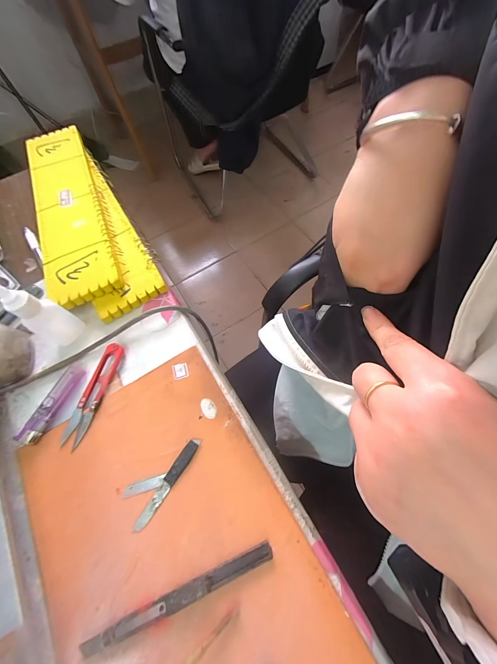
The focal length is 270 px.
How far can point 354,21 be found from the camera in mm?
1346

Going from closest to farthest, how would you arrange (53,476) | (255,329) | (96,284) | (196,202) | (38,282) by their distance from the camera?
1. (53,476)
2. (96,284)
3. (38,282)
4. (255,329)
5. (196,202)

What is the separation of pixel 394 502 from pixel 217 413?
0.529 ft

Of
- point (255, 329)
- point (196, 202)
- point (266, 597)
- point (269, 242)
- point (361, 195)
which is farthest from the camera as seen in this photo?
point (196, 202)

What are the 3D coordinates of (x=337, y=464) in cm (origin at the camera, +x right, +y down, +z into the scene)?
(10.1, 14.7, 30.7)

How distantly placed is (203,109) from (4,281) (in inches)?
31.19

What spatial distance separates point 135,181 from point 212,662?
5.491ft

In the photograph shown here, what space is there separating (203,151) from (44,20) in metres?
0.771

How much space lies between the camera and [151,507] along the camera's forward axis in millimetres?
234

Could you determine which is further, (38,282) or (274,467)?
(38,282)

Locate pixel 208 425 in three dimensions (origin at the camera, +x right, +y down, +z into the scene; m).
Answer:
(-0.037, 0.085, 0.255)

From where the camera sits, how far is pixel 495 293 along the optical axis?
11.7cm

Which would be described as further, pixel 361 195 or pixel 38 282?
pixel 38 282

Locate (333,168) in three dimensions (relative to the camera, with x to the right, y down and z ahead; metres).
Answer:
(0.433, -0.832, 1.339)

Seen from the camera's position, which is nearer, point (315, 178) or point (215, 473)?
point (215, 473)

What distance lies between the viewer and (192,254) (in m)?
1.239

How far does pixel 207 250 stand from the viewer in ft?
4.032

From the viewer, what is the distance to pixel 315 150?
1.404 metres

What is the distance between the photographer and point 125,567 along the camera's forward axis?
0.720 ft

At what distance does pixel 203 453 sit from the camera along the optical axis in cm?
24.6

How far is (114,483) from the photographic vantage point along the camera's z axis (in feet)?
0.802

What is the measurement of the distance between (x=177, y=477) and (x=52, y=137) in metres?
0.541

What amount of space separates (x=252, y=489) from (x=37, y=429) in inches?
8.08
